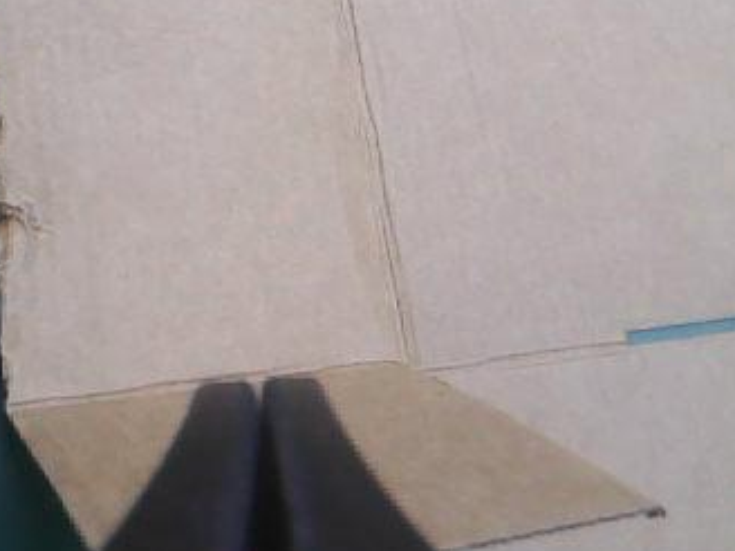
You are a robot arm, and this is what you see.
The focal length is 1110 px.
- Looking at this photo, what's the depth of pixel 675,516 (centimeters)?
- 28.8 centimeters
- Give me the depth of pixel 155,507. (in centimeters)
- 9.0 centimeters
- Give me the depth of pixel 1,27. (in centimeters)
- 26.4 centimeters
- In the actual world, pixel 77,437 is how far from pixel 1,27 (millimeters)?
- 102 millimeters
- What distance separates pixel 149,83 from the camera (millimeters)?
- 272 millimeters
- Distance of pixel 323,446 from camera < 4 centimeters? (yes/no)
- No
